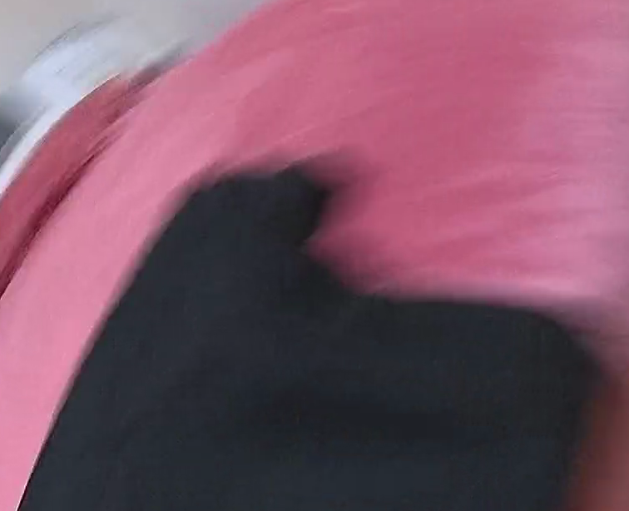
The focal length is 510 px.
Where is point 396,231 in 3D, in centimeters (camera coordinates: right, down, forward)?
(4.4, -1.3, 28.4)

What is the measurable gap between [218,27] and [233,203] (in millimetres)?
1861

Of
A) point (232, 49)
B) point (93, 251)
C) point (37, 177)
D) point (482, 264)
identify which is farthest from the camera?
point (37, 177)

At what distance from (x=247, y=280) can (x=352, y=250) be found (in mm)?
67

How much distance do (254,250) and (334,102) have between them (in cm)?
17.3

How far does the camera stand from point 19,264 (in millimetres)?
1172

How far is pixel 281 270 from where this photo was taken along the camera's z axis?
30.2 cm

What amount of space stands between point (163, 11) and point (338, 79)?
6.182 feet

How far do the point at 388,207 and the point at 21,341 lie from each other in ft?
2.168

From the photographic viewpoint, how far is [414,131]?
337 mm

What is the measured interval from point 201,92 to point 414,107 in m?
0.477

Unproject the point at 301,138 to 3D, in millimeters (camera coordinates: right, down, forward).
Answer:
(-14, -97, 422)

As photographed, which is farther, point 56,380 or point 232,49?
point 232,49

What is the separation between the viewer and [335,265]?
28.9 centimetres

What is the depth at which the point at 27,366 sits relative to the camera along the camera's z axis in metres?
0.603

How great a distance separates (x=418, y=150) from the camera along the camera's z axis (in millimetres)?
320

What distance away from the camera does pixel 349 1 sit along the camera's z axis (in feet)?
2.043

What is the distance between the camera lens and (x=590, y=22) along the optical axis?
32.1cm

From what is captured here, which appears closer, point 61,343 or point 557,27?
point 557,27

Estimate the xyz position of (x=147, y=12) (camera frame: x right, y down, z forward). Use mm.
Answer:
(-757, -1089, 1990)

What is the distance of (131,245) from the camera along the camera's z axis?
0.524 meters

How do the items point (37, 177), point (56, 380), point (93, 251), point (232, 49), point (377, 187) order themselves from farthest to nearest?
point (37, 177), point (232, 49), point (93, 251), point (56, 380), point (377, 187)

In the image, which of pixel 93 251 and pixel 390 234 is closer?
pixel 390 234
